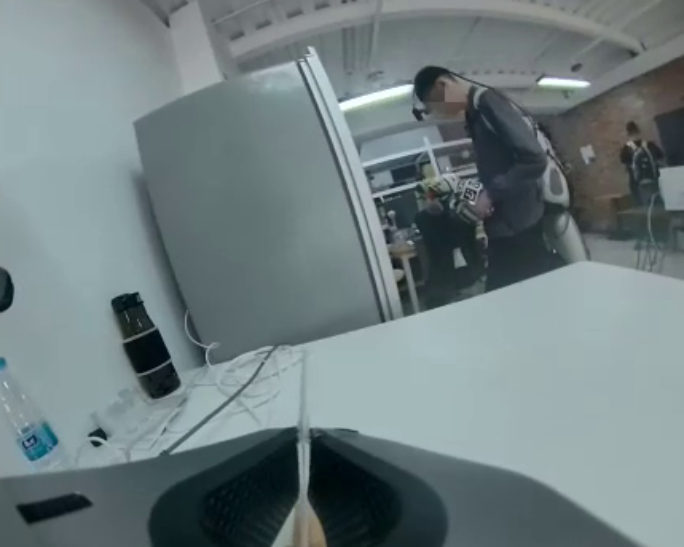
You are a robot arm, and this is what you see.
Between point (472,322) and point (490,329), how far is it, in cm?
4.4 centimetres
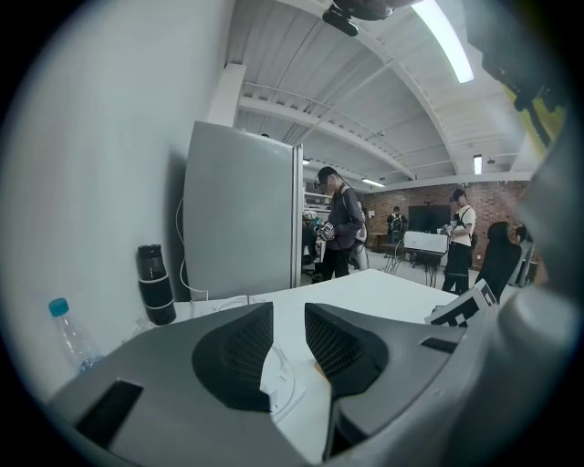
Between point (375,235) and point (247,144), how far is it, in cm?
521.3 centimetres
